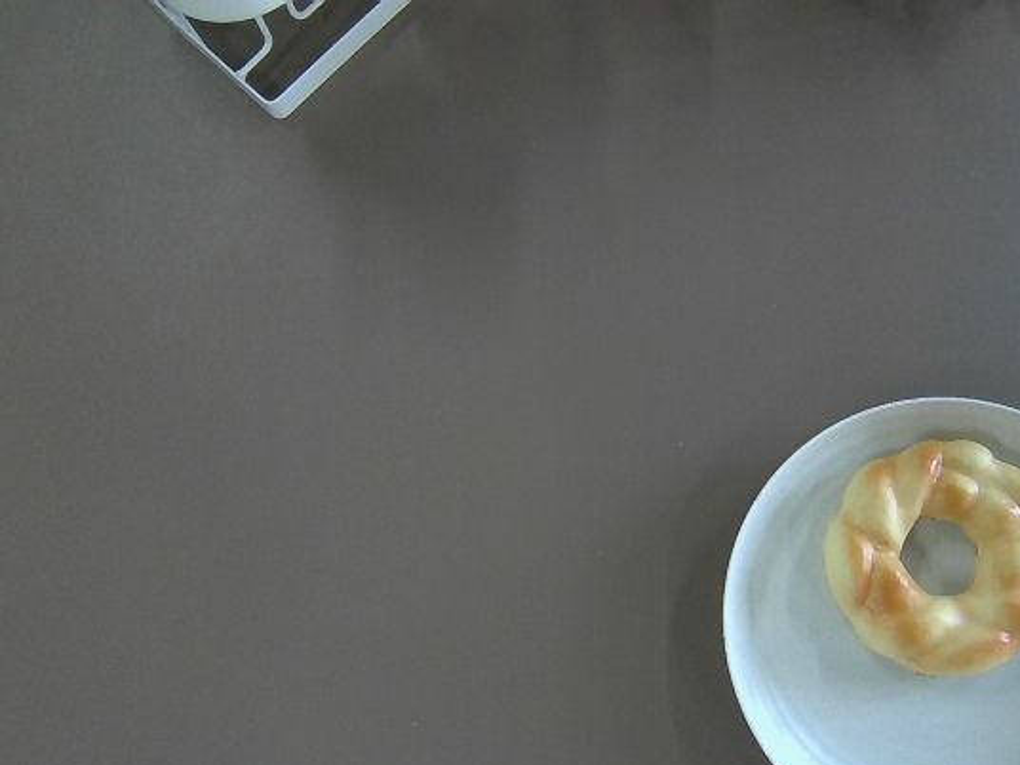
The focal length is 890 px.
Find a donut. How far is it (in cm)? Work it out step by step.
Location: (965, 632)
Edges: (892, 455), (997, 664)
Apparent size = √((997 − 892)² + (664 − 455)²) = 234 px
True size ≈ 9.9 cm
Distance = focal length × true size ÷ apparent size = 890 × 9.9 ÷ 234 = 37.7 cm
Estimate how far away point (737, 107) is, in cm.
44.6
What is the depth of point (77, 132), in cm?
44.2
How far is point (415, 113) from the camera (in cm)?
44.5
